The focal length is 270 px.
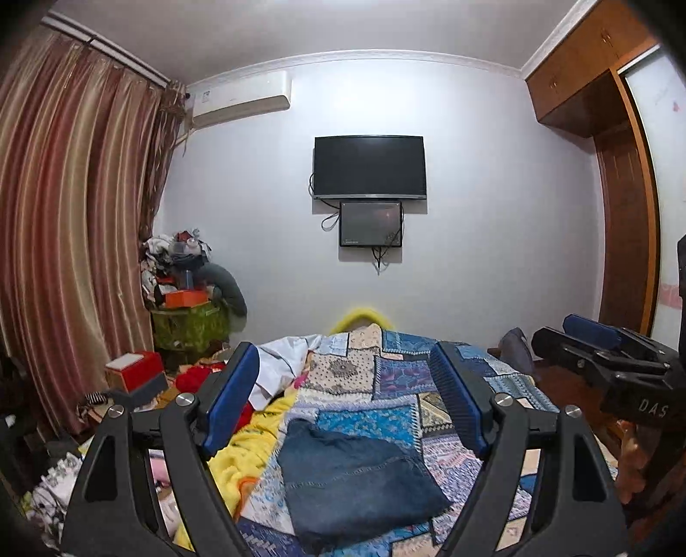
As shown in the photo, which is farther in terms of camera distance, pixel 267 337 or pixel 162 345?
pixel 267 337

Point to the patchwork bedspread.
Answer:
[400,377]

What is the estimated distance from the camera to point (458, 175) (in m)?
1.619

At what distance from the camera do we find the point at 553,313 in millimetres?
1631

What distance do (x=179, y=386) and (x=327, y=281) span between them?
1282mm

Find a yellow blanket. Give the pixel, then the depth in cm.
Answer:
[252, 443], 47.1 cm

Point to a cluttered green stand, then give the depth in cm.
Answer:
(188, 325), 144.8 cm

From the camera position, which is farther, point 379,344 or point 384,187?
point 384,187

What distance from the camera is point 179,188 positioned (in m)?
1.841

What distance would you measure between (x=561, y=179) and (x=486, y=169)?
29.86 inches

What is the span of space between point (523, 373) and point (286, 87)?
2625mm

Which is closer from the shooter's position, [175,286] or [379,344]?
[379,344]

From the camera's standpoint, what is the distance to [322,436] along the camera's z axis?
477 millimetres

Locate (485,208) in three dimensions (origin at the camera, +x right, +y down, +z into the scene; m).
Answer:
(0.997, -0.488, 1.623)

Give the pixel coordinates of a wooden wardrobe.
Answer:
[624,239]

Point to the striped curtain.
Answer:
(62, 256)

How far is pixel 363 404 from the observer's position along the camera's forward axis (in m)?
0.665

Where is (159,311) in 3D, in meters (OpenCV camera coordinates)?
(-1.198, 0.221, 1.433)

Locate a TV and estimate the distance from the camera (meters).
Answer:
(369, 169), 1.627 meters

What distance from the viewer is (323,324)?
1.841 m

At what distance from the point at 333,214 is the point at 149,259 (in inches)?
56.17

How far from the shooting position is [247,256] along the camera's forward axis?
183.6 centimetres

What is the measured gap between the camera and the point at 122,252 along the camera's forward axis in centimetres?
132.7
